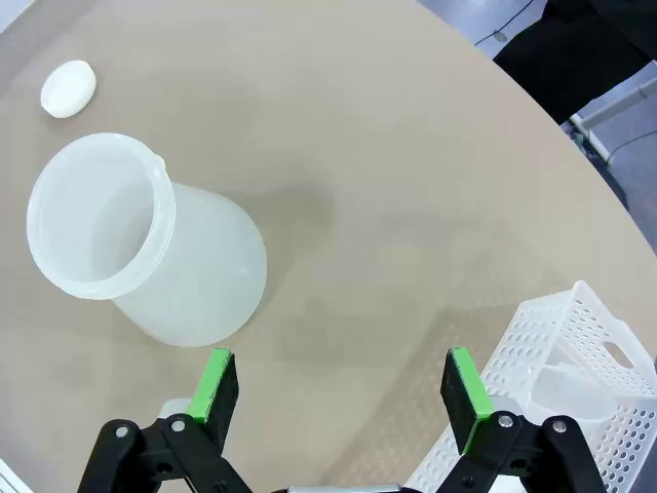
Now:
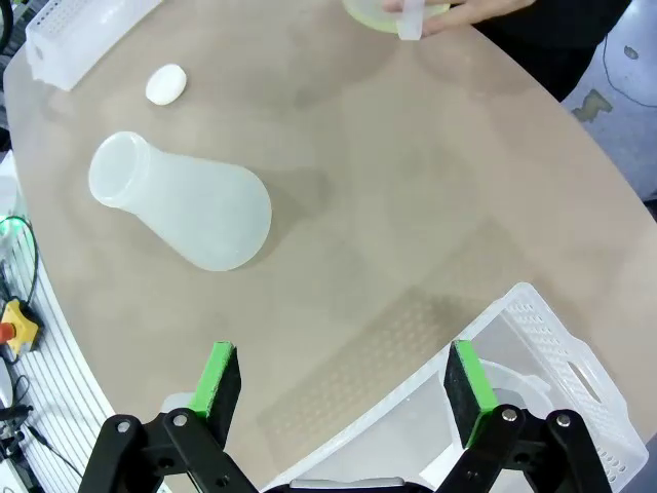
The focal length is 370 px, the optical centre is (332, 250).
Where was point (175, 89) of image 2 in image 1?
[81, 95]
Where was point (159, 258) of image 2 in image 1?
[102, 339]
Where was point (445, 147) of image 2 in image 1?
[444, 146]
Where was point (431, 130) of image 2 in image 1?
[427, 129]
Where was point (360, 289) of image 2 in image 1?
[390, 324]
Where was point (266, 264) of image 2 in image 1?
[265, 320]
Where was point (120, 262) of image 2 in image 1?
[44, 353]
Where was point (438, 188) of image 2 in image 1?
[447, 193]
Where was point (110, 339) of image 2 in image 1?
[61, 459]
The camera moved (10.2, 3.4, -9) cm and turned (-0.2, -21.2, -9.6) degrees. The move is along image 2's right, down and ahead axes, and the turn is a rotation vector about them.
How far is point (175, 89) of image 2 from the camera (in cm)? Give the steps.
Match in image 1: (81, 95)
Lens distortion: too large to triangulate
Depth ≈ 38.3 cm
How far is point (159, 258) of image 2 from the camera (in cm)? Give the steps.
Match in image 1: (102, 339)
Lens distortion: too large to triangulate
Depth ≈ 36.7 cm
